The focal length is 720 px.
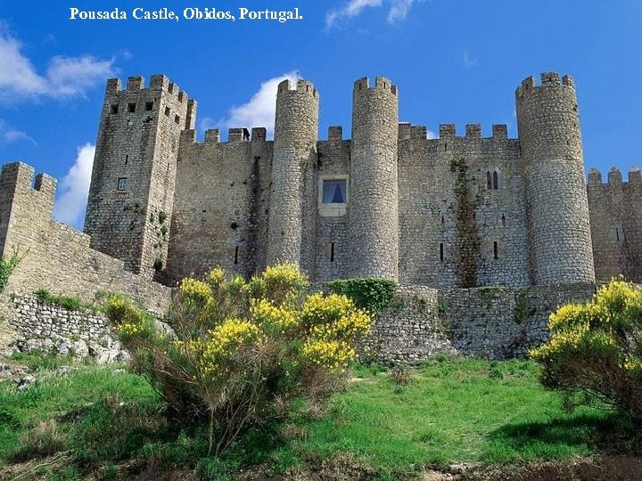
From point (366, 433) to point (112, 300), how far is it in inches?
262

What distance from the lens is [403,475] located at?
13859 millimetres

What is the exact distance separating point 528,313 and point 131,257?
1650 centimetres

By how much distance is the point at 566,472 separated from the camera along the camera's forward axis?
43.9ft

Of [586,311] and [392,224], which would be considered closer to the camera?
[586,311]

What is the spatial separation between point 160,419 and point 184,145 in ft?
68.4

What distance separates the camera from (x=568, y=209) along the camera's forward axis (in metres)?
29.4

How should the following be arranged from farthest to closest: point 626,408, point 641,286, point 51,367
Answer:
1. point 641,286
2. point 51,367
3. point 626,408

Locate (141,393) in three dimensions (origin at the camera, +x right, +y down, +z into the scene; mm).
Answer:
(-4494, 3825, 18078)

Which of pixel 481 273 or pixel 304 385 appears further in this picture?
pixel 481 273

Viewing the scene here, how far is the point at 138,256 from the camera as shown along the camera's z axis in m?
31.0

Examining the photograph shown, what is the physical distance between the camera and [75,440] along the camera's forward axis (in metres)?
15.2

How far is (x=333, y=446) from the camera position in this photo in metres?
14.8

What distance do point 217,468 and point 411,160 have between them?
2180 cm

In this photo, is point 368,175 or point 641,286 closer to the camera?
point 641,286

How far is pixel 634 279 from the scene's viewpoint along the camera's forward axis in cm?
3219

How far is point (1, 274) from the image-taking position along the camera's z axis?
69.5 feet

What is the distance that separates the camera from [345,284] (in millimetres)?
26250

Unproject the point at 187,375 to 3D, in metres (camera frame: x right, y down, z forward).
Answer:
(-2.77, 2.81, 15.02)

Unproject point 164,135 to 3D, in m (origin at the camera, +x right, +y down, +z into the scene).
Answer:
(-7.25, -4.85, 33.47)

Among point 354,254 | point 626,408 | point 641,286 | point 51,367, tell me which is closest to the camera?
point 626,408

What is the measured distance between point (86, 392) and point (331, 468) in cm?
707

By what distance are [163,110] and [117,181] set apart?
4102 millimetres
